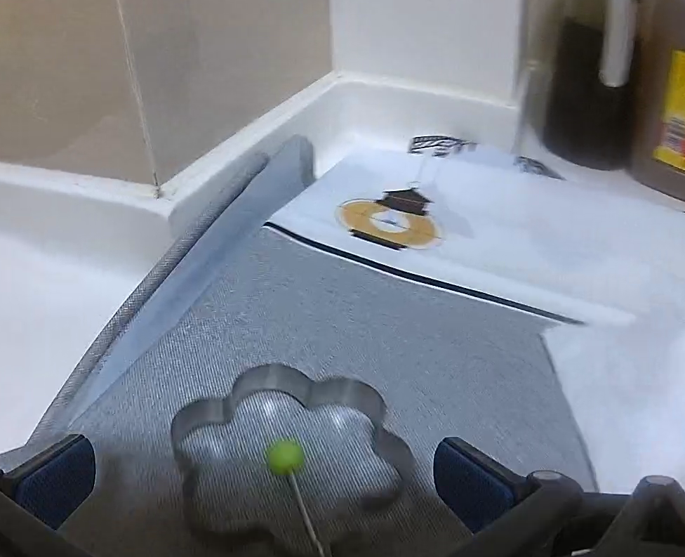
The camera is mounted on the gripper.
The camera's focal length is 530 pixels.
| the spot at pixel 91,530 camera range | 0.144 meters |
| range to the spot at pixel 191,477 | 0.167 meters |
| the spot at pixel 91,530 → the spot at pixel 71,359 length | 0.120 meters |
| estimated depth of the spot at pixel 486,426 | 0.200 meters |
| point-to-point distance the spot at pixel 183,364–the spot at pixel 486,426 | 0.129 meters |
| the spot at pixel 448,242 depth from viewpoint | 0.307 meters |
